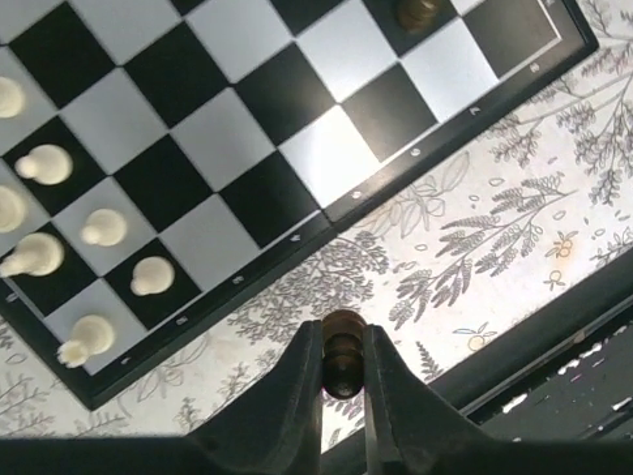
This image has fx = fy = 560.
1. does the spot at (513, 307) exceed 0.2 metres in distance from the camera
yes
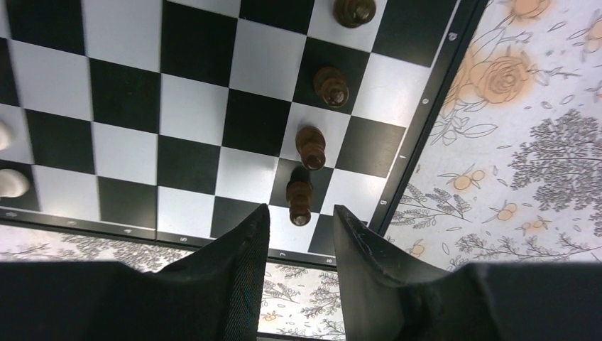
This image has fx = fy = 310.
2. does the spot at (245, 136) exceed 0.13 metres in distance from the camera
yes
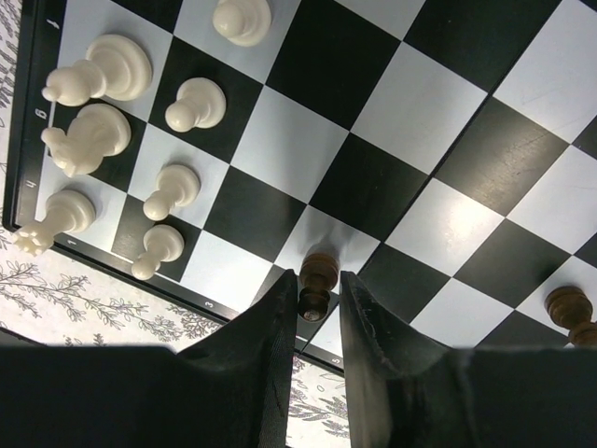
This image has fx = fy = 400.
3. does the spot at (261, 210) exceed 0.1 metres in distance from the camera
yes
